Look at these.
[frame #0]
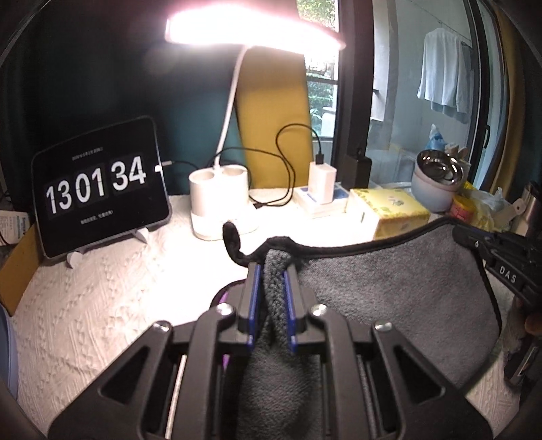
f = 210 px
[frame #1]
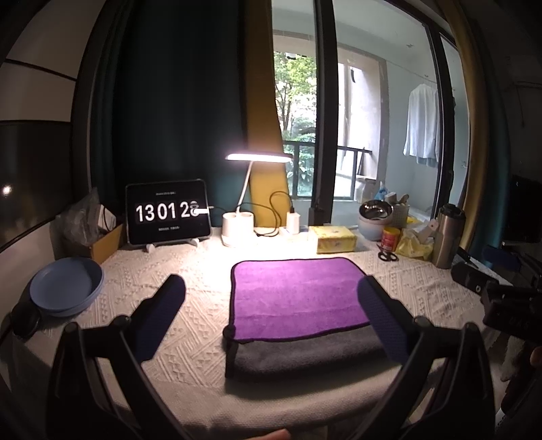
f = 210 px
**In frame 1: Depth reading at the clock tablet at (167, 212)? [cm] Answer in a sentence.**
The clock tablet at (167, 212) has a depth from the camera of 55 cm.

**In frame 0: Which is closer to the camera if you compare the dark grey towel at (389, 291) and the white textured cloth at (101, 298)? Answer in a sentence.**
Looking at the dark grey towel at (389, 291) and the white textured cloth at (101, 298), the camera sits closer to the dark grey towel.

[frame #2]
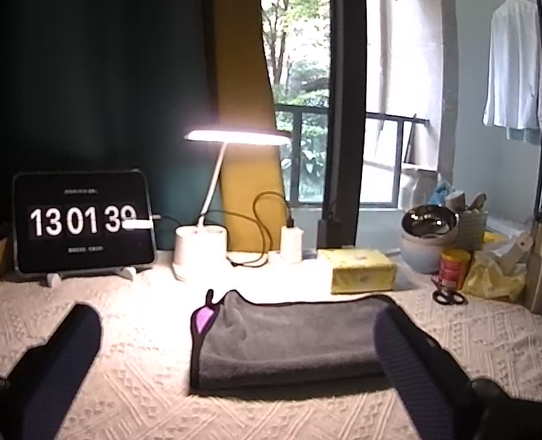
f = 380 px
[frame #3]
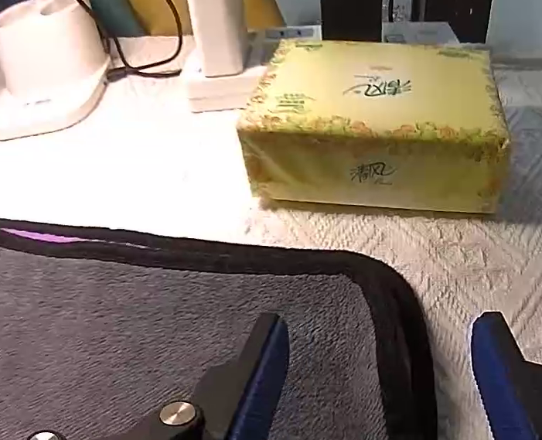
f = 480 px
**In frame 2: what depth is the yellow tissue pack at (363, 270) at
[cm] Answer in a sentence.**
The distance from the camera to the yellow tissue pack at (363, 270) is 60 cm.

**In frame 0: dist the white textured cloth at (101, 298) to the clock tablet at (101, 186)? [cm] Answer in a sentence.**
The clock tablet at (101, 186) lies at a distance from the white textured cloth at (101, 298) of about 17 cm.

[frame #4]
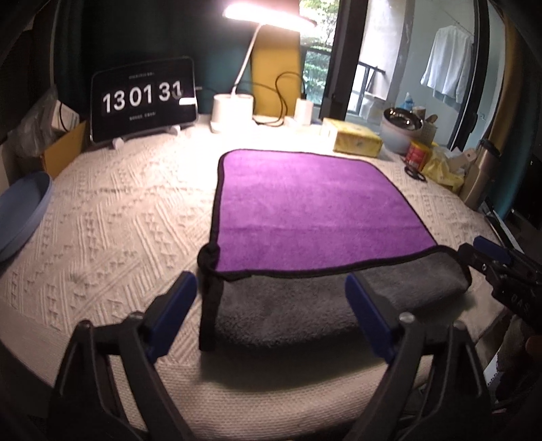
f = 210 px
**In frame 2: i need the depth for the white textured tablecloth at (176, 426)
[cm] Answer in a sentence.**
The white textured tablecloth at (176, 426) lies at roughly 30 cm from the camera.

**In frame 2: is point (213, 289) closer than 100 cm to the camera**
Yes.

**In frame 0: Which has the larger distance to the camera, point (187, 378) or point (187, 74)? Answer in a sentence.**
Measured from the camera, the farther of point (187, 378) and point (187, 74) is point (187, 74).

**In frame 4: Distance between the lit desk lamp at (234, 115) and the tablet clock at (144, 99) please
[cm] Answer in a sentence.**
As the crow flies, the lit desk lamp at (234, 115) to the tablet clock at (144, 99) is 21 cm.

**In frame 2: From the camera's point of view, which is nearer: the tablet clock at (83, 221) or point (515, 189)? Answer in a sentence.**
Looking at the tablet clock at (83, 221) and point (515, 189), the camera sits closer to the tablet clock at (83, 221).

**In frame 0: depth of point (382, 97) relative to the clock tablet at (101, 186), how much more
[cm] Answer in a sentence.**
The additional distance from the camera to point (382, 97), beyond the clock tablet at (101, 186), is 132 cm.

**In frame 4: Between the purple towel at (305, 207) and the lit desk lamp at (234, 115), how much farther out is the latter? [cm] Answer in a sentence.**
The extra depth of the lit desk lamp at (234, 115) over the purple towel at (305, 207) is 17 cm.

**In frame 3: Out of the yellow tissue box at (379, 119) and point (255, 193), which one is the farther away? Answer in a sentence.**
Between the yellow tissue box at (379, 119) and point (255, 193), the greater distance from the camera belongs to point (255, 193).

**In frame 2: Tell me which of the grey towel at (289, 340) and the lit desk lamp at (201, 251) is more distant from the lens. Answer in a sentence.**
Of the grey towel at (289, 340) and the lit desk lamp at (201, 251), the camera is farther from the lit desk lamp.

